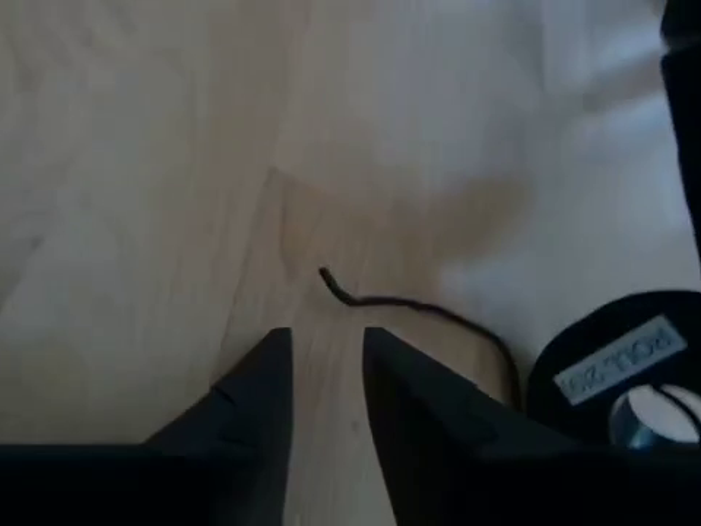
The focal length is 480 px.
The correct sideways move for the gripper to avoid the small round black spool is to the left.
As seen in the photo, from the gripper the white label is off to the right.
